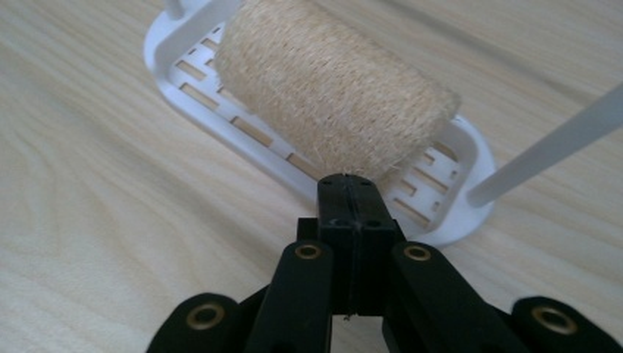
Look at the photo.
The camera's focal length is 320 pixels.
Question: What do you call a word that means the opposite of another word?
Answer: It is called an antonym.

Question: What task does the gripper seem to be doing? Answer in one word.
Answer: Grasping

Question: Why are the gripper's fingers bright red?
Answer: The gripper's fingers aren't red; they are black.

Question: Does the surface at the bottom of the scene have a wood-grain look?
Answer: Yes, it has a pale wood-grain pattern.

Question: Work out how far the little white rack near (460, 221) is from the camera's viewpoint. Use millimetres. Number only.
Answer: 118

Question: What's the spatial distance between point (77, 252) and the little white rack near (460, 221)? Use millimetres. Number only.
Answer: 147

